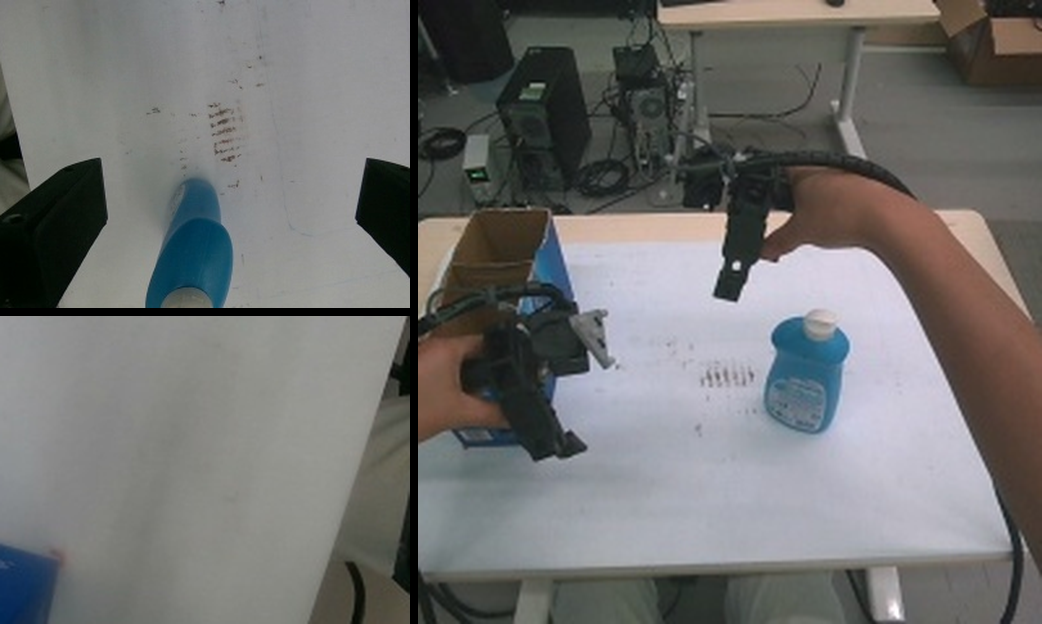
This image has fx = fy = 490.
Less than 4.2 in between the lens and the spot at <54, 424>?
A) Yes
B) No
B)
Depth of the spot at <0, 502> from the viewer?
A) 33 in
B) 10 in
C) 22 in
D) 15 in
B)
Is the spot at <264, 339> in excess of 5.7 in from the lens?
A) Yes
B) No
A)
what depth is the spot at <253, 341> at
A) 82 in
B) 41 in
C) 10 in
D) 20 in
C)
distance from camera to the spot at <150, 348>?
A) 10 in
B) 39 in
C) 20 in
A)
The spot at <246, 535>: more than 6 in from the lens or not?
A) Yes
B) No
A)
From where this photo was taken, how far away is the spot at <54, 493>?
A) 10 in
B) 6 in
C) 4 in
A)
